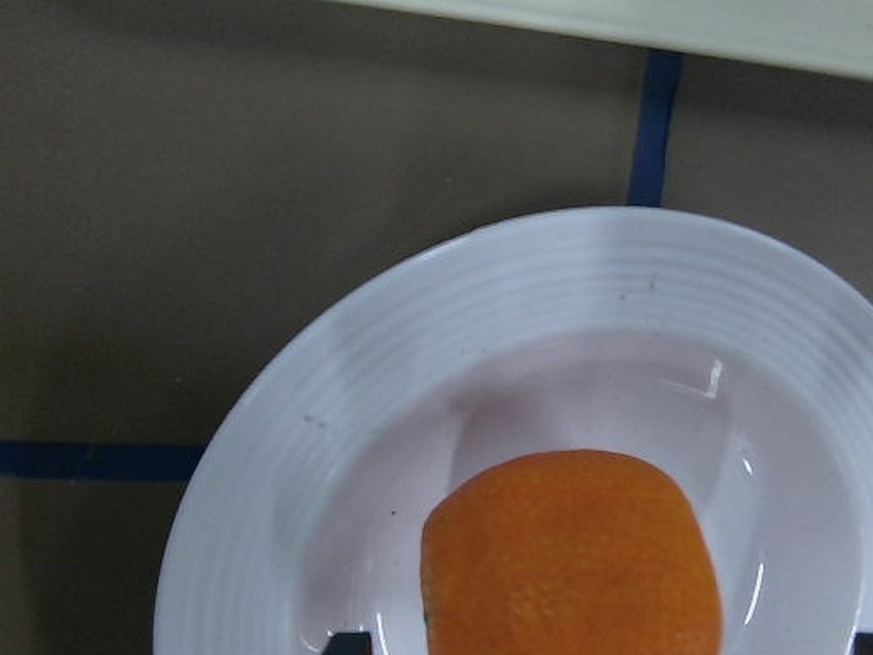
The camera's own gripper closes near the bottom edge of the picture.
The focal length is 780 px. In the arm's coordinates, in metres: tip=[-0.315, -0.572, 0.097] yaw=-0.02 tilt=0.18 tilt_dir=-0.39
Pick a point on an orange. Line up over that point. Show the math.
Orange: at (568, 584)
Going straight down, the gripper lands at: (575, 589)
Gap right in the picture ≈ -0.001 m
Gap up in the picture ≈ 0.001 m
Picture right, in the arm's axes = (cos(yaw), sin(yaw)) = (cos(-0.02), sin(-0.02)) = (1.000, -0.020)
Picture up, in the arm's axes = (-sin(yaw), cos(yaw)) = (0.020, 1.000)
Move = gap right · picture right + gap up · picture up = -0.001 · (1.000, -0.020) + 0.001 · (0.020, 1.000) = (-0.001, 0.001) m
Target = tip + move = (-0.315, -0.572) + (-0.001, 0.001) = (-0.316, -0.571) m
Distance to move = √((-0.001)² + 0.001²) = 0.001 m
Already lined up (within 0.02 m)? 0.001 < 0.02, so yes
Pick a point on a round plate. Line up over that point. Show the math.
Round plate: at (672, 340)
Going straight down, the gripper lands at: (575, 589)
Gap right in the picture ≈ 0.036 m
Gap up in the picture ≈ 0.056 m
Picture right, in the arm's axes = (cos(yaw), sin(yaw)) = (cos(-0.02), sin(-0.02)) = (1.000, -0.020)
Picture up, in the arm's axes = (-sin(yaw), cos(yaw)) = (0.020, 1.000)
Move = gap right · picture right + gap up · picture up = 0.036 · (1.000, -0.020) + 0.056 · (0.020, 1.000) = (0.037, 0.055) m
Target = tip + move = (-0.315, -0.572) + (0.037, 0.055) = (-0.278, -0.517) m
Distance to move = √(0.037² + 0.055²) = 0.066 m
Already lined up (within 0.02 m)? 0.066 ≥ 0.02, so no
